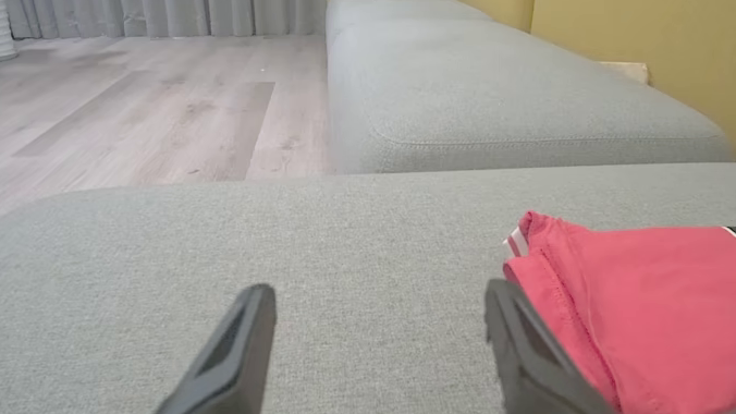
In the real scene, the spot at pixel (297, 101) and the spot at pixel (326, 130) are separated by 0.379 metres, point to point.
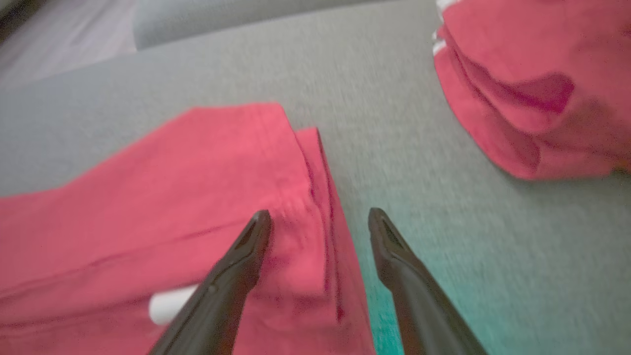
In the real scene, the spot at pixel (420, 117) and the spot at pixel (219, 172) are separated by 0.124 metres, point to point.
